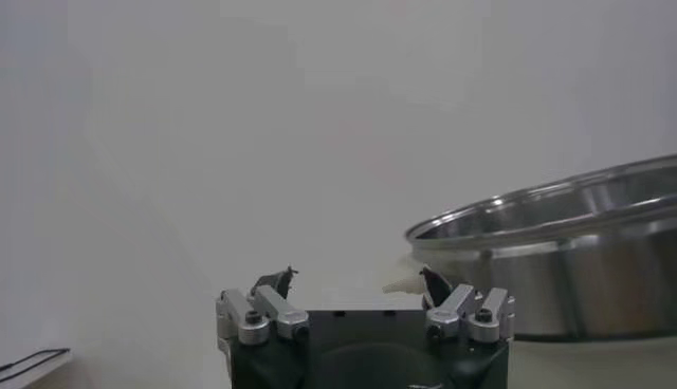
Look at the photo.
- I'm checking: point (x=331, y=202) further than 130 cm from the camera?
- No
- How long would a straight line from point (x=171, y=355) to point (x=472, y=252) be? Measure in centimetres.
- Around 56.4 cm
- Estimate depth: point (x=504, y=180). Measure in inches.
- Around 25.3 in
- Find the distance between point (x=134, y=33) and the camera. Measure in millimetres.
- Around 577 mm
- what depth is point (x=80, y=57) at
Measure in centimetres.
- Around 56.9 cm
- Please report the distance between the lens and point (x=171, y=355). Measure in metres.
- Around 0.589 m
